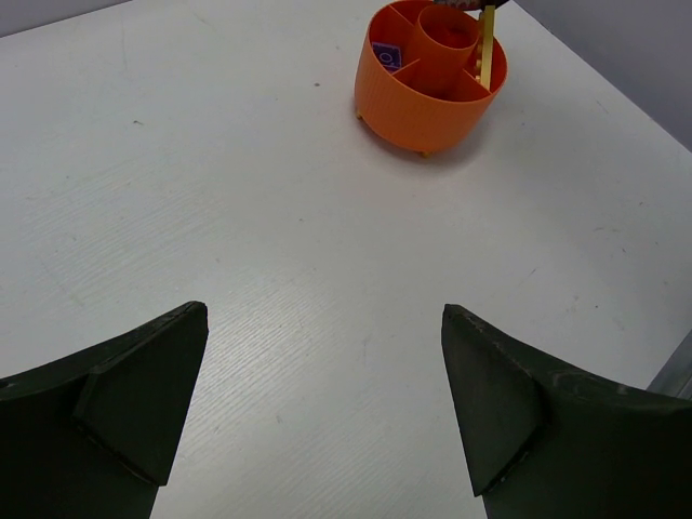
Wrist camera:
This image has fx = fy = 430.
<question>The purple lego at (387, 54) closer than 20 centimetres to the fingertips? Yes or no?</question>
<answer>No</answer>
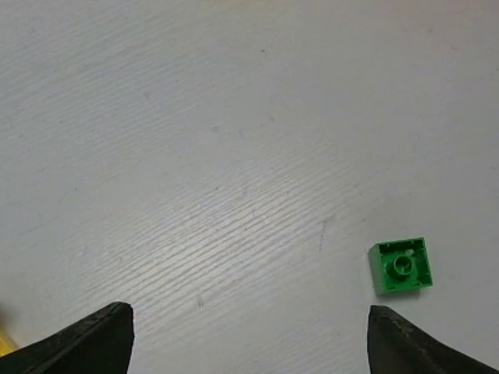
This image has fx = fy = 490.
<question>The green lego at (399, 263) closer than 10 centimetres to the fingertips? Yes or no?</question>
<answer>No</answer>
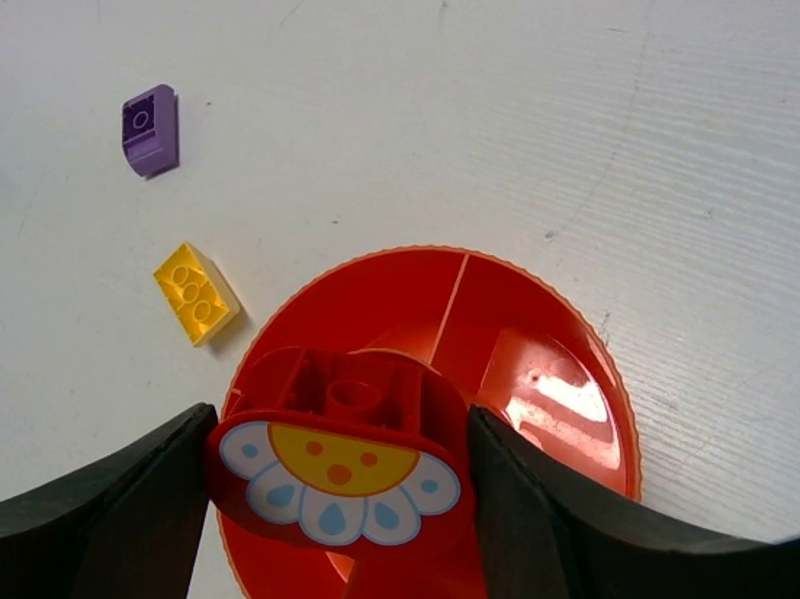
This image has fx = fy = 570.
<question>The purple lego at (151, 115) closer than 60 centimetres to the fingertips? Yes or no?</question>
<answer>Yes</answer>
